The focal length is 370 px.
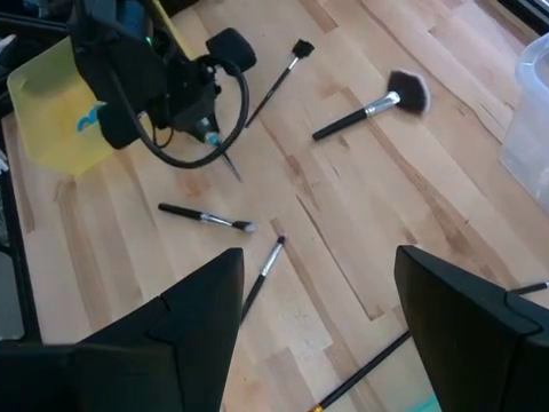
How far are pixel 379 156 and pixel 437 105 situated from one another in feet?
0.316

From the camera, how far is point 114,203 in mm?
516

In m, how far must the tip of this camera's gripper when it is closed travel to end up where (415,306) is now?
0.026

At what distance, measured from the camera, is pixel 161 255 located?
46.9 cm

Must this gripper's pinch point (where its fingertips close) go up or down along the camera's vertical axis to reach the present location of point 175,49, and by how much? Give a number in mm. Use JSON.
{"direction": "up", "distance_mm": 169}

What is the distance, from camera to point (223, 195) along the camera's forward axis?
47.7 centimetres

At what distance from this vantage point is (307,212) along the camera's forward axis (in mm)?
439

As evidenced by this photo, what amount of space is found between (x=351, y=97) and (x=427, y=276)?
16.65 inches

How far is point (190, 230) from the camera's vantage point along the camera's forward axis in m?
0.471

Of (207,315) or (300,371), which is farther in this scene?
(300,371)

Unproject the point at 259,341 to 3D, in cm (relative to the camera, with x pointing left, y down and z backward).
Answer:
(1.6, 14.6, -40.2)

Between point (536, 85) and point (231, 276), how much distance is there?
0.971ft

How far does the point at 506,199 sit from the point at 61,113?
64.2 centimetres

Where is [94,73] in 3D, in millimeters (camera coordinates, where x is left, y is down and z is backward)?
(137, -101, -289)

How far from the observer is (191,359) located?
66 millimetres

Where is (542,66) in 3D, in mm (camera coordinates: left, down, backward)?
(-216, -112, -287)

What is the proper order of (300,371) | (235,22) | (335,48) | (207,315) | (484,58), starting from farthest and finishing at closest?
1. (235,22)
2. (335,48)
3. (484,58)
4. (300,371)
5. (207,315)

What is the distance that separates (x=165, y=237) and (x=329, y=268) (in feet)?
0.694

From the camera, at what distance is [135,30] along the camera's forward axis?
0.284 metres

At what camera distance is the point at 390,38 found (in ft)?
1.625

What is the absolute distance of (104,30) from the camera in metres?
0.272

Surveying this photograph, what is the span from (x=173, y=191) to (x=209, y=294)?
0.440 metres

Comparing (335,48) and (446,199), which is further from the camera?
(335,48)

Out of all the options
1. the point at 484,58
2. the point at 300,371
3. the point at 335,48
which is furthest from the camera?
the point at 335,48

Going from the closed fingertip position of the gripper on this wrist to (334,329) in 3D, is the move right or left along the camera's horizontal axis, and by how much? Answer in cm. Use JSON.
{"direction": "right", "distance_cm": 4.7}

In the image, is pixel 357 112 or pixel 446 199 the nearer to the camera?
pixel 446 199

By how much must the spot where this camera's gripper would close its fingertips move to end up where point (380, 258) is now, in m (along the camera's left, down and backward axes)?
(-0.099, 0.038, -0.290)
